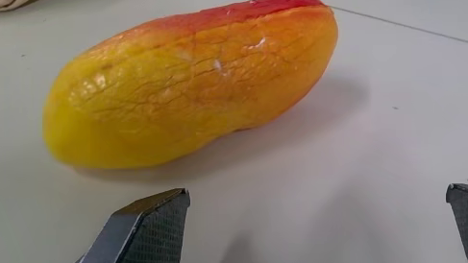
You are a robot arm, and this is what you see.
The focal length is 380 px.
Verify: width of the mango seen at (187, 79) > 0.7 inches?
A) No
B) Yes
B) Yes
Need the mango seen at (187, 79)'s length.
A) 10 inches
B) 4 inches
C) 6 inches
B) 4 inches
